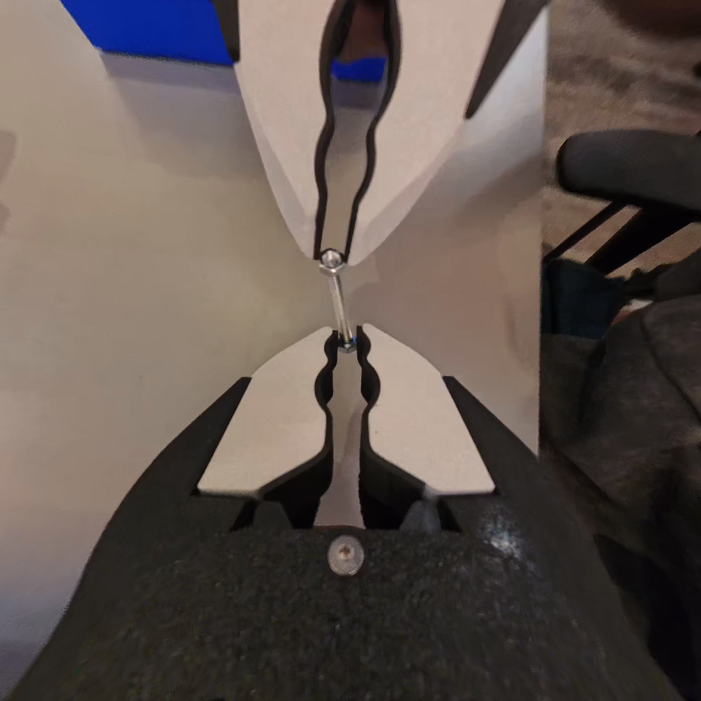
**What's the z-distance of the black chair seen at (625, 171) from the camera?**
About 29.7 cm.

**Can you estimate how far the grey table seen at (114, 265) is from the thin silver bolt seen at (338, 299)?**
About 20.2 cm.

**Find the depth of the thin silver bolt seen at (338, 299).**
About 12.9 cm.

**Tell me the distance from the camera to the nut seen at (332, 265).**
About 11.3 cm.

**camera to the spot at (8, 258) distance pls**
About 22.0 cm.

**Compute the depth of the grey table seen at (114, 265) in camera coordinates.**
About 22.2 cm.

**I wonder if the spot at (458, 393) is further away from the camera than the spot at (177, 531).**
Yes.

